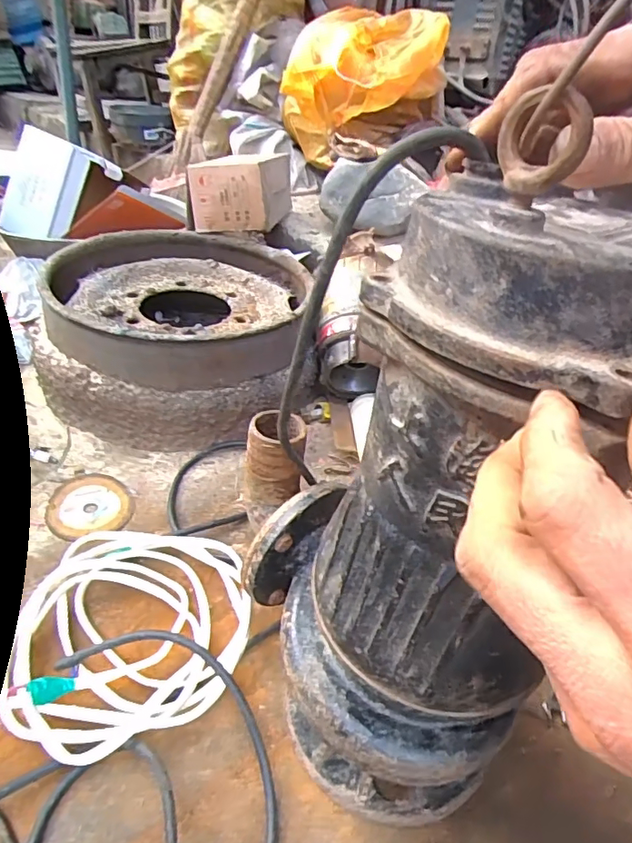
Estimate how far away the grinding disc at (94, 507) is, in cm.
59.1
